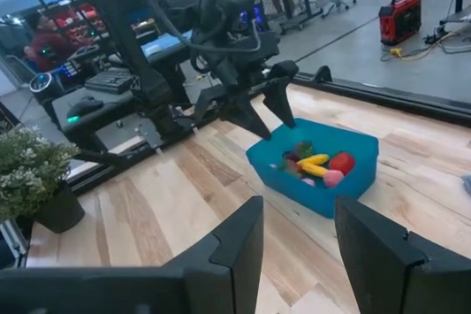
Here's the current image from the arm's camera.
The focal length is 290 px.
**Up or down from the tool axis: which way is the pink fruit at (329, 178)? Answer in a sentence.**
In the gripper's own frame, pointing straight at the pink fruit at (329, 178) requires the gripper to move down.

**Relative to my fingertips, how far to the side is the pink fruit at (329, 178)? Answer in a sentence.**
Compared with the fingertips, the pink fruit at (329, 178) sits off to the side by 7.5 cm to the right.

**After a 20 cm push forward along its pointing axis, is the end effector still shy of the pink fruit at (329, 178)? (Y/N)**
Y

